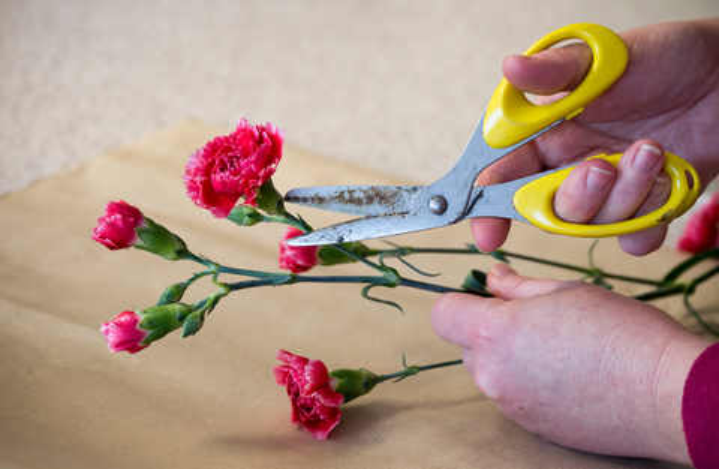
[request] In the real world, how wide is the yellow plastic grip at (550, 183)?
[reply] ~3.2 centimeters
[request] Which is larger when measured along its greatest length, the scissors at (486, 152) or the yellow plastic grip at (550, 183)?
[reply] The scissors
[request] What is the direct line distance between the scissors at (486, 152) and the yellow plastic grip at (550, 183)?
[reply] ~3.1 centimeters
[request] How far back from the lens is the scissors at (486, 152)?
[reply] ~38.0 centimeters
